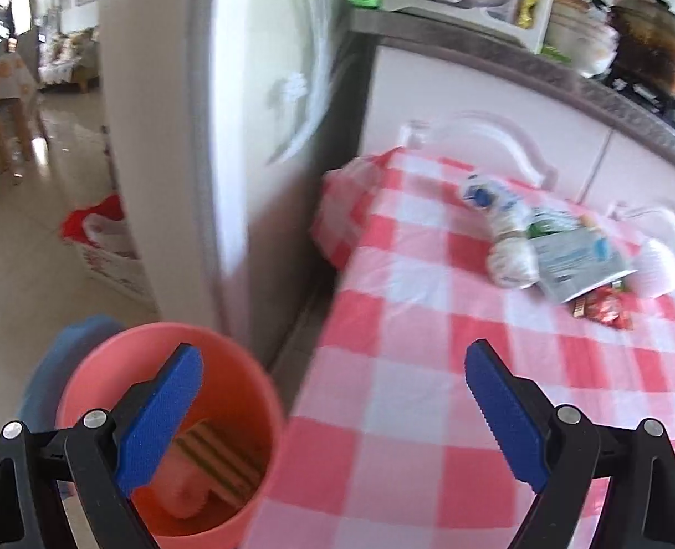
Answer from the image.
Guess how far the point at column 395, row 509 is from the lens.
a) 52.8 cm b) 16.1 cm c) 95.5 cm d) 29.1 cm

b)

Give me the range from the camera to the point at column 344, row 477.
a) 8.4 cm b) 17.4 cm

b)

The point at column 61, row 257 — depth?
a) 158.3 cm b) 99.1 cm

b)

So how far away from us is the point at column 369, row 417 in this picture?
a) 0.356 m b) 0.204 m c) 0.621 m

b)

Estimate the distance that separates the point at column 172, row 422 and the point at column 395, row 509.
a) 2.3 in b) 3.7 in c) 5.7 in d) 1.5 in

c)

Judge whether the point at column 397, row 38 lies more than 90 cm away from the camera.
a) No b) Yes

a)

